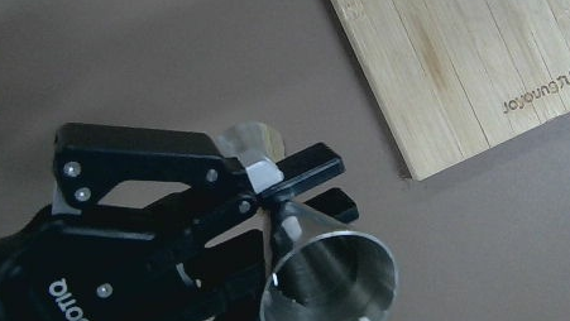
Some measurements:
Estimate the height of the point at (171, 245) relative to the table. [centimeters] It's 25.6 cm up.
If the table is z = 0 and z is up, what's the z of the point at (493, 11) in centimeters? It's 1.6 cm up.
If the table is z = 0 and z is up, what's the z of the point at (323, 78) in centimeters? Its height is 0.0 cm.
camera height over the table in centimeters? The camera is at 47.5 cm.
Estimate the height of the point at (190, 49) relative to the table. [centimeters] It's 0.0 cm up.
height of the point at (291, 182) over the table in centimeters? It's 24.0 cm up.
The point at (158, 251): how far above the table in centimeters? Its height is 25.8 cm.
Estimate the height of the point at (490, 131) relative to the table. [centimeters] Its height is 1.6 cm.
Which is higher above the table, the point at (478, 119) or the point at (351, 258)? It's the point at (351, 258).
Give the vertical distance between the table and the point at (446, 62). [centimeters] It's 1.6 cm up.
